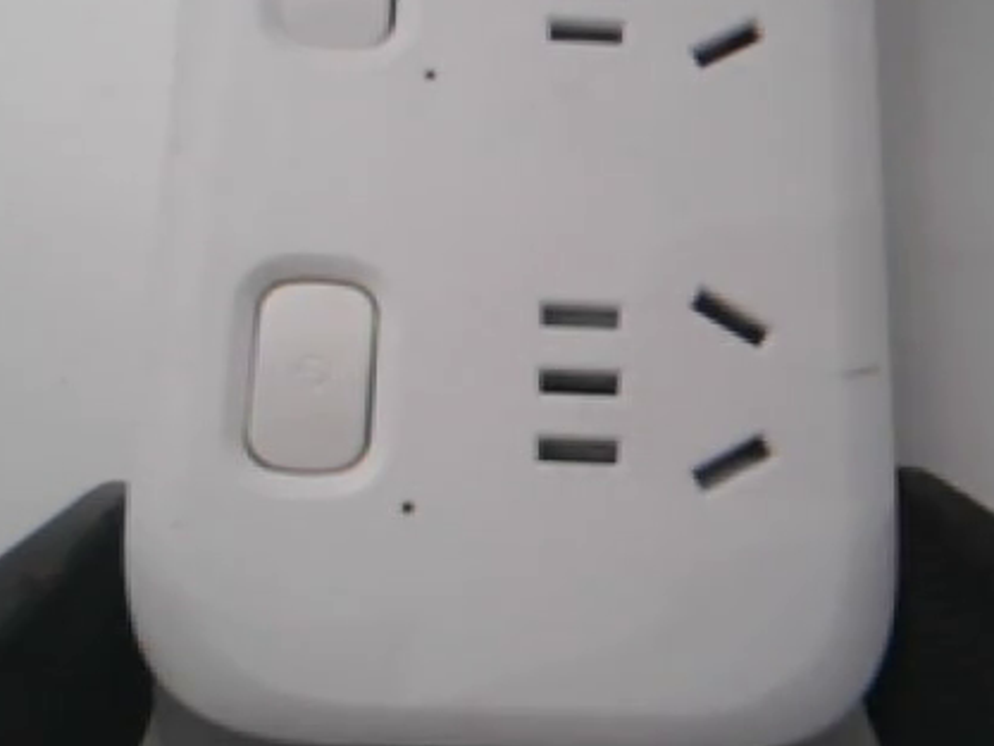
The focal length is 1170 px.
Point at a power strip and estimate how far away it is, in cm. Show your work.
Pixel: (513, 465)
Endpoints: (160, 265), (880, 265)
Span in pixels = 880 − 160 = 720 px
Actual span ≈ 6.7 cm
Distance from the camera = focal length × actual span / span in pixels = 1170 × 6.7 / 720 = 10.9 cm
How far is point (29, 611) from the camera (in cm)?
9.5
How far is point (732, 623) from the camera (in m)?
0.100
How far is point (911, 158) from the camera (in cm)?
14.8
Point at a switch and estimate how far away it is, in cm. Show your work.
Pixel: (318, 325)
Endpoints: (304, 473), (319, 283)
Span in pixels = √((319 − 304)² + (473 − 283)²) = 191 px
Actual span ≈ 1.7 cm
Distance from the camera = focal length × actual span / span in pixels = 1170 × 1.7 / 191 = 10.4 cm
